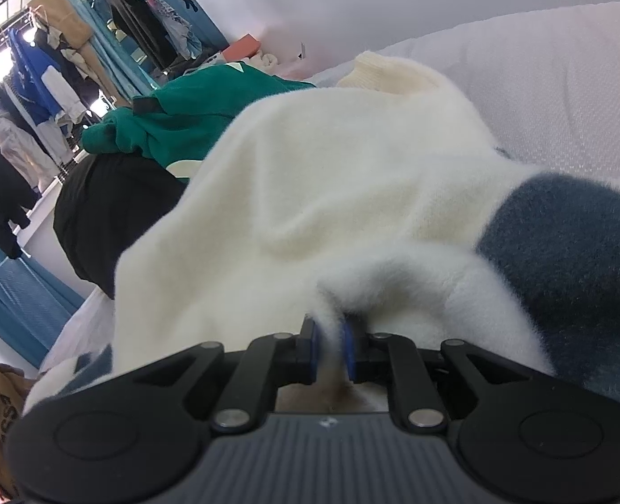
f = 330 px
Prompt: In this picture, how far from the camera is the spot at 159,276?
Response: 23.9 cm

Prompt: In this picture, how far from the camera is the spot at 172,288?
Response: 23.6 cm

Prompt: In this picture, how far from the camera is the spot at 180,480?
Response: 4.2 cm

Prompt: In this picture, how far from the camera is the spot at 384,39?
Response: 136.9 cm

